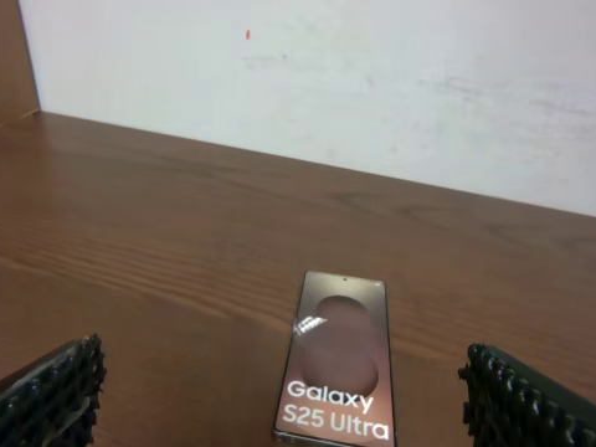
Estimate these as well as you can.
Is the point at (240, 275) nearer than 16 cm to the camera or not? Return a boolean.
false
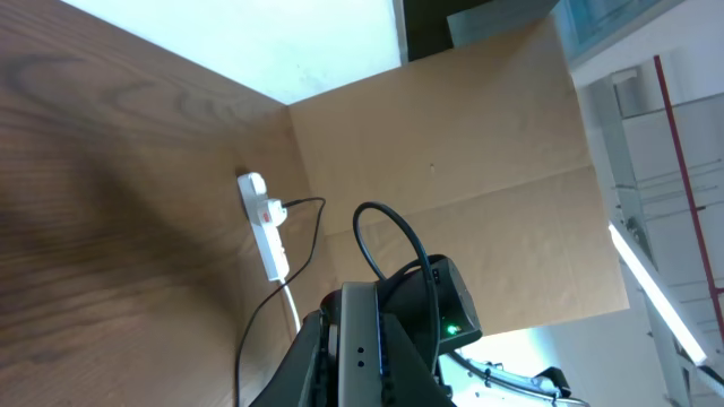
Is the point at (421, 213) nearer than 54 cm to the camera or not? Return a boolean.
false
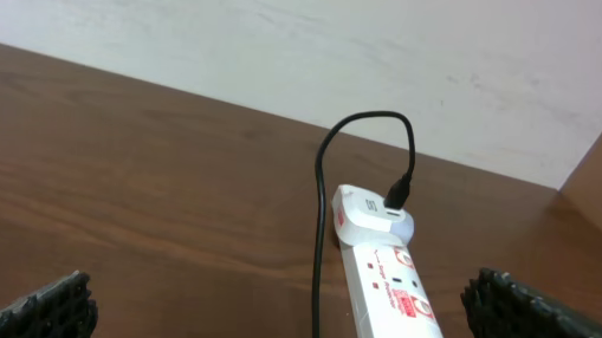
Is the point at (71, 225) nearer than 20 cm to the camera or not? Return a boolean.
false
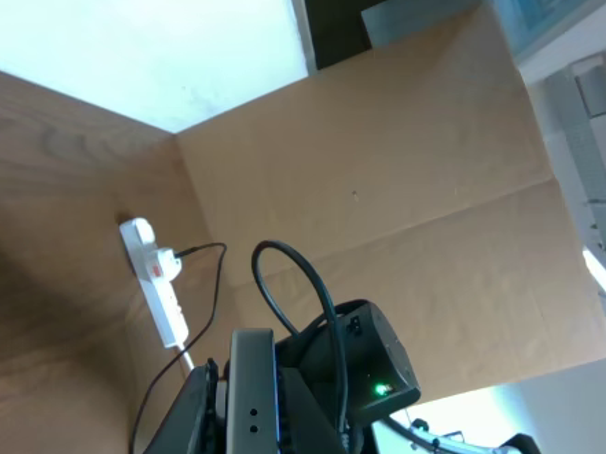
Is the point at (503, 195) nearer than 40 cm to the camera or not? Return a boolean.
false
